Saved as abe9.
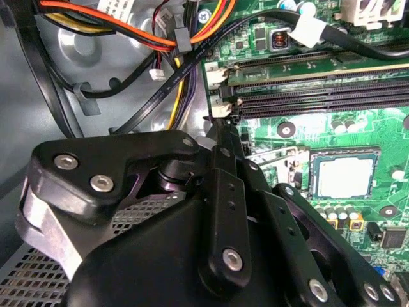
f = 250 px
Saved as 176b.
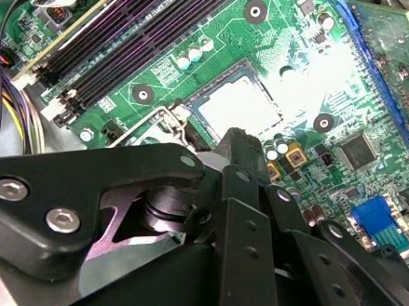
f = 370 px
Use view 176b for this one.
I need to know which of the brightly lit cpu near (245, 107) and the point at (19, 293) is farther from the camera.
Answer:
the brightly lit cpu near (245, 107)
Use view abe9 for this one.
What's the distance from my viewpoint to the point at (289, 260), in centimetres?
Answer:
~7.2 centimetres
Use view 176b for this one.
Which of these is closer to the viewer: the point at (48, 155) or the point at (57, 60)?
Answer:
the point at (48, 155)
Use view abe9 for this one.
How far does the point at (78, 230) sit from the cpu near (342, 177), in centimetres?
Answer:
~16.5 centimetres
